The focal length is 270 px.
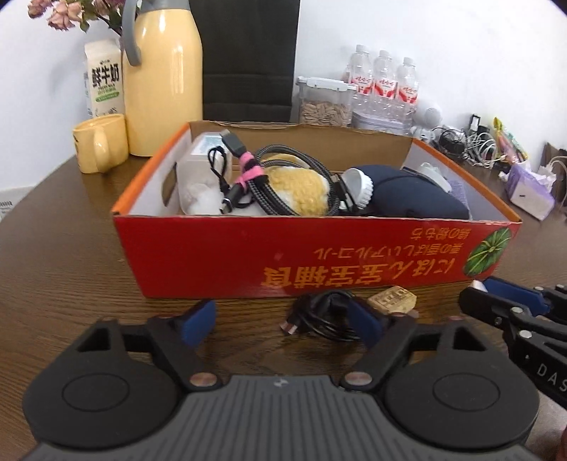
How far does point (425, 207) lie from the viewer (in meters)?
0.19

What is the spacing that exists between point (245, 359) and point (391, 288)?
11.6cm

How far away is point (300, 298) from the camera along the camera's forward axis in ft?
0.56

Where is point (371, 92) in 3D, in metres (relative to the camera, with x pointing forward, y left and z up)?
(0.529, -0.210, 0.337)

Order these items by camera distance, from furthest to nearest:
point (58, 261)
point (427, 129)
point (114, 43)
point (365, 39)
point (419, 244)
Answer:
point (427, 129)
point (365, 39)
point (114, 43)
point (58, 261)
point (419, 244)

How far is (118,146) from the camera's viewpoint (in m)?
0.35

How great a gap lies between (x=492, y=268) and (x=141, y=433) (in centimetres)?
29.6

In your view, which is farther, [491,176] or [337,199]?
[491,176]

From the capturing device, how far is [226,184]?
0.20 metres

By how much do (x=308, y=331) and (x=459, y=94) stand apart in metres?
0.80

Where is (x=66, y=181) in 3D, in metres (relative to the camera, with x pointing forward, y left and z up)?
(0.320, 0.352, 0.090)

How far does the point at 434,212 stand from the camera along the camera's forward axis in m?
0.19

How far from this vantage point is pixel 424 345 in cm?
8.2

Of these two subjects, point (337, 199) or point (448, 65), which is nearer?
point (337, 199)

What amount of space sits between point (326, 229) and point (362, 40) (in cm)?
60.8

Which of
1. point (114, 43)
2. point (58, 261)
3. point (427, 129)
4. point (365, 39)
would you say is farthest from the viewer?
point (427, 129)

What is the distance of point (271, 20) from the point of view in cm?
37.9

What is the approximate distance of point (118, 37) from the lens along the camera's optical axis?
0.35 m

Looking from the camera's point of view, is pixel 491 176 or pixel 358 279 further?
pixel 491 176

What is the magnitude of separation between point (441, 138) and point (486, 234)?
0.58 m

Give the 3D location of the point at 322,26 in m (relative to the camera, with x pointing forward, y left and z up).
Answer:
(0.471, -0.096, 0.491)

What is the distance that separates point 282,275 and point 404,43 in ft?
2.24

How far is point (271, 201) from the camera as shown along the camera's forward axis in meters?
0.19
